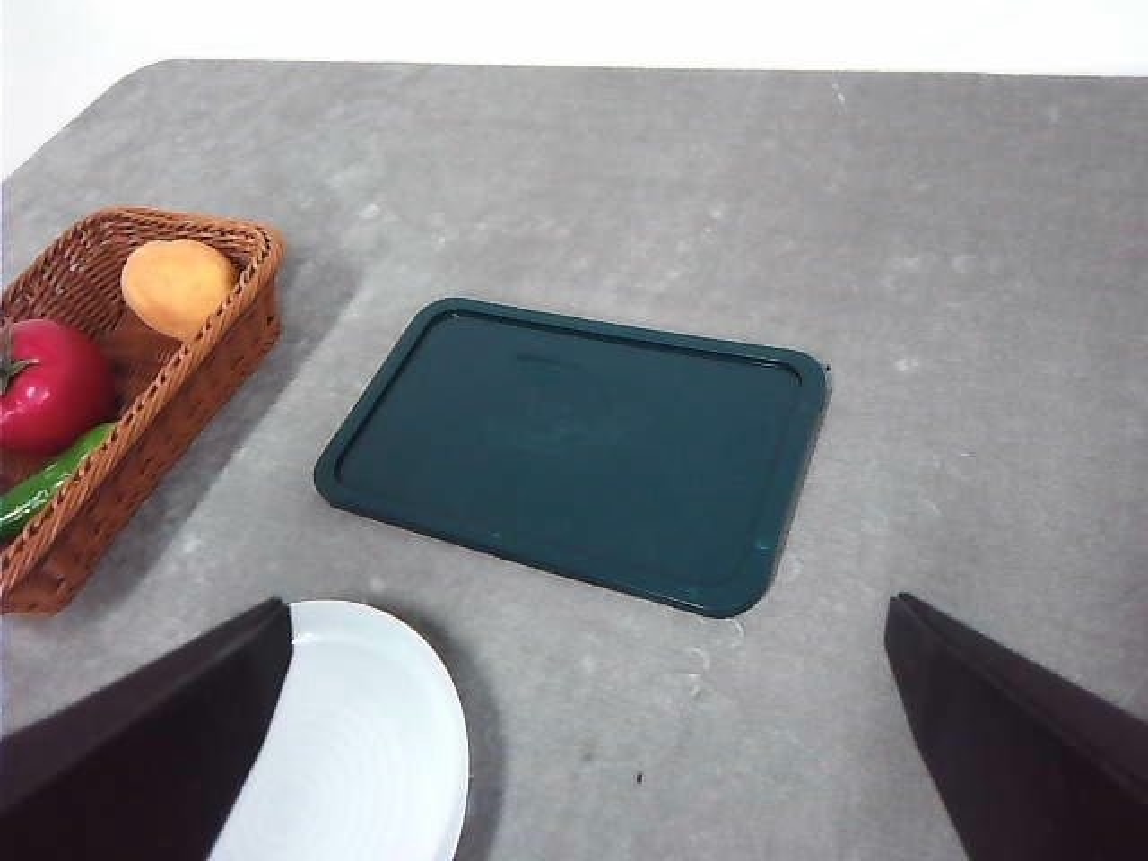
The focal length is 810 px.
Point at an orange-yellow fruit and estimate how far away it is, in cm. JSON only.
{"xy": [173, 282], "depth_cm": 50.4}
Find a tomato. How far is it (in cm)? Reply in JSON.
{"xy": [58, 393], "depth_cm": 48.2}
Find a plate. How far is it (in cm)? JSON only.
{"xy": [361, 772], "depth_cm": 36.2}
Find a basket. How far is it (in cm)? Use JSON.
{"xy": [173, 384], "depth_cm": 46.1}
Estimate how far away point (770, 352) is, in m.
0.452
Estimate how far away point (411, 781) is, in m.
0.354
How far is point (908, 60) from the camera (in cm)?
58.9
